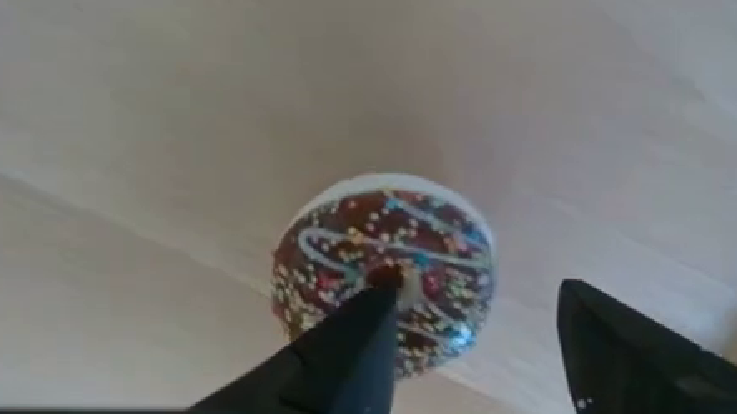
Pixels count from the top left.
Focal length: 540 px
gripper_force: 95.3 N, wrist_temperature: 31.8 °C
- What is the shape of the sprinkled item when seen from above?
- Round, with a hole in the middle
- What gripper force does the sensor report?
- The gripper force is 95.3 N.
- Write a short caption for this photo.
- Sprinkled donut near a robot gripper
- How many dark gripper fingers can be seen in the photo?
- Two dark gripper fingers can be seen.
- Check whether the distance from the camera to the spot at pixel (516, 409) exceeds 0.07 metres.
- Yes
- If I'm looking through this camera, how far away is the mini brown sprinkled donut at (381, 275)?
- 0.106 metres
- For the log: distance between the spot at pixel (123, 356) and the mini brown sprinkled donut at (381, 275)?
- 0.069 metres
